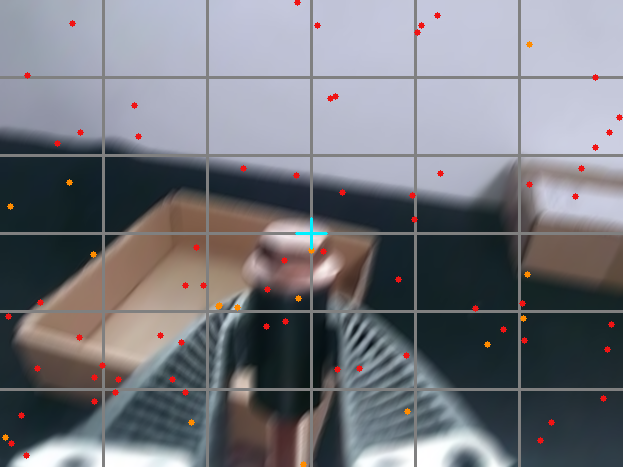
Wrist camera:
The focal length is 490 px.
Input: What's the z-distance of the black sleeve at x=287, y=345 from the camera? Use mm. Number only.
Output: 119
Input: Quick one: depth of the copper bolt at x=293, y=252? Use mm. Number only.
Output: 117
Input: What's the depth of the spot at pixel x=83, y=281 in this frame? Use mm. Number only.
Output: 298
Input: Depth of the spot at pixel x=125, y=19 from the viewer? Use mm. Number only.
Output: 459
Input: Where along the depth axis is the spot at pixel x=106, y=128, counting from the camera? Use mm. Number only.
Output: 521
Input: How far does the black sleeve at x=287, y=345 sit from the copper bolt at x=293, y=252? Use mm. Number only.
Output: 23
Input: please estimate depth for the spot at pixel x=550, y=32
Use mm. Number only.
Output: 412
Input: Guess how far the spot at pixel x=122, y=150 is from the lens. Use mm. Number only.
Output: 592
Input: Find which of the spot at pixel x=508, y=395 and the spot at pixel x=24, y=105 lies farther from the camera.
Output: spot at pixel x=24, y=105
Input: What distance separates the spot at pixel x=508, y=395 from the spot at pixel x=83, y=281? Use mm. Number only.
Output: 262
